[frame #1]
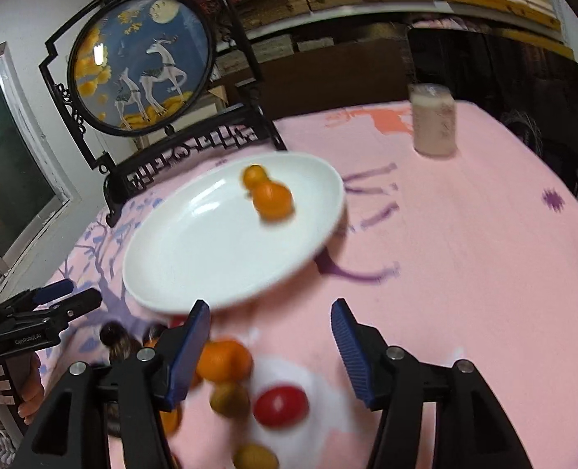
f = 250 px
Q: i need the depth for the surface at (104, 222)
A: Estimated at 0.457 m.
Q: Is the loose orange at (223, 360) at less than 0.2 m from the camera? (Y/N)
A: Y
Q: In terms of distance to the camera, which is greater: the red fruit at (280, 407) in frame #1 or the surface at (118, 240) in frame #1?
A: the surface at (118, 240) in frame #1
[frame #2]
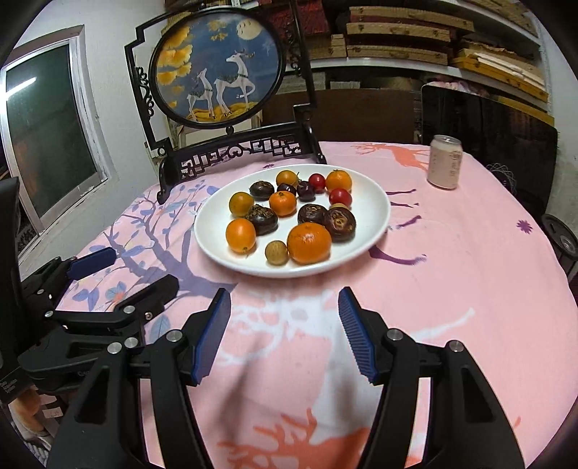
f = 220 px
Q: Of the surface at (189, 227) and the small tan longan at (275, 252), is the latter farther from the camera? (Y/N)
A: N
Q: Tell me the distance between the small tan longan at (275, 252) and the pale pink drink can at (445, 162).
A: Straight line: 0.324 m.
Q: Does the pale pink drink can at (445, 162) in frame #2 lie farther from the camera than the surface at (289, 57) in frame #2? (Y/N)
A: N
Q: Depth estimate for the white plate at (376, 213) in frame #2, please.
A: Around 0.263 m.
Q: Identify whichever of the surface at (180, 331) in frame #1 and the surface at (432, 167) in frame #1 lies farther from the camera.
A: The farther one is the surface at (432, 167) in frame #1.
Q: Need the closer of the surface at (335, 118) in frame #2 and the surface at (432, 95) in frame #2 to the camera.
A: The closer one is the surface at (432, 95) in frame #2.
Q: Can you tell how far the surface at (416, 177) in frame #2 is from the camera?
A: I'd estimate 0.369 m.
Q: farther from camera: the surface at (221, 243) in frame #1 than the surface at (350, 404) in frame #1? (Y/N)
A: Y
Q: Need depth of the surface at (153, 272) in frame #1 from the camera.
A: 0.250 m.
